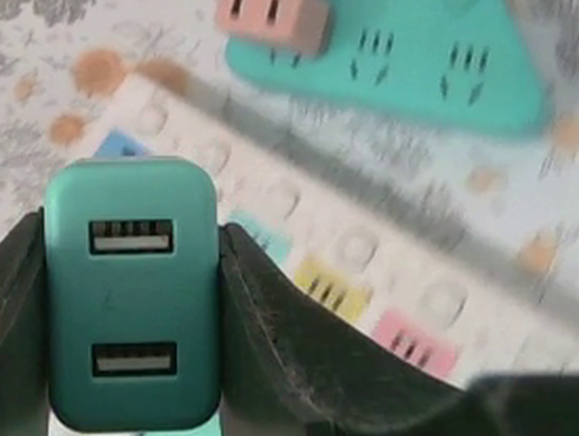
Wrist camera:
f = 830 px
<question>Give me the range from the camera to the spot at pixel (234,363).</question>
<answer>~4.6 inches.</answer>
<question>What's the camera's distance to the spot at pixel (295,205)?</question>
<answer>~15.2 inches.</answer>
<question>What distance separates the teal mountain-shaped triangular socket block at (417,20) from the camera?</question>
<answer>~15.1 inches.</answer>
<question>For my depth test, please say which of the spot at pixel (60,295) and the spot at pixel (411,127) is the farther object.</question>
<answer>The spot at pixel (411,127).</answer>
<question>What distance is the small pink plug at (270,13) from the camera at?</question>
<answer>~14.2 inches.</answer>
<question>distance the teal mountain-shaped triangular socket block at (417,20) and the small pink plug at (270,13)</question>
<answer>~2.7 inches.</answer>
